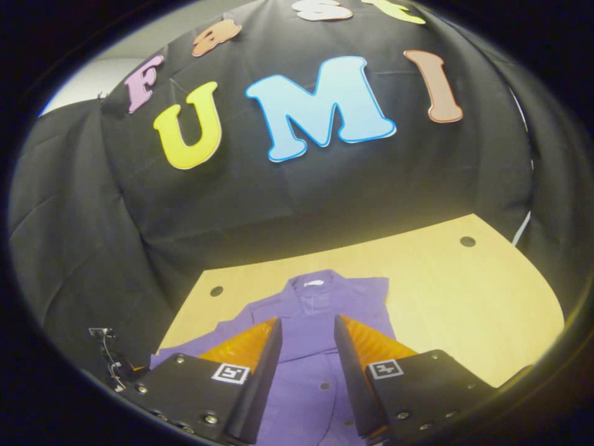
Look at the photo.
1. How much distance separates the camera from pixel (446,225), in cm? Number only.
56.2
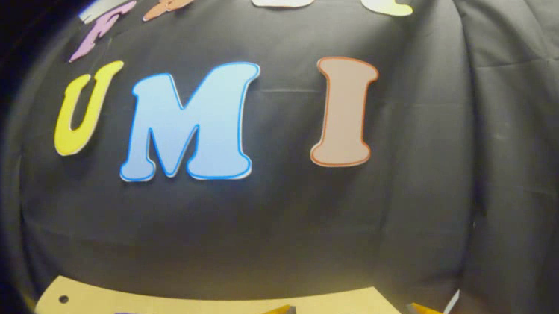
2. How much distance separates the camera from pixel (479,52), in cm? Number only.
48.6
